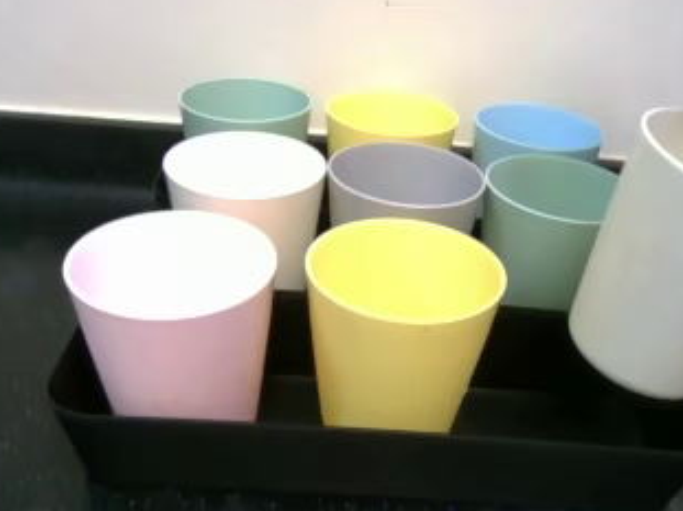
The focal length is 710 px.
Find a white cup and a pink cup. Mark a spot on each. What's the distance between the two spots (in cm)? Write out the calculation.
White cup: at (244, 174), depth ≈ 35.5 cm
Pink cup: at (165, 273), depth ≈ 29.4 cm
Gap across the image ≈ 6.0 cm
Depth gap = 35.5 − 29.4 = 6.1 cm
Total distance = √(gap across the image² + depth gap²) = √(6.0² + 6.1²) = 8.6 cm
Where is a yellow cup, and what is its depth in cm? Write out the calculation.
Location: (405, 279)
Edge pixels: (395, 429), (409, 219)
Span in pixels = √((409 − 395)² + (429 − 219)²) = 210 px
Actual span ≈ 8.8 cm
Depth = focal length × actual span ÷ span in pixels = 710 × 8.8 ÷ 210 = 29.8 cm
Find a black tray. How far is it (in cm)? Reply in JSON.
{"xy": [561, 444], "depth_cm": 26.6}
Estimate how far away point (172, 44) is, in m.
0.456
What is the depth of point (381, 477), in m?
0.280
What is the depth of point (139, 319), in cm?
23.8
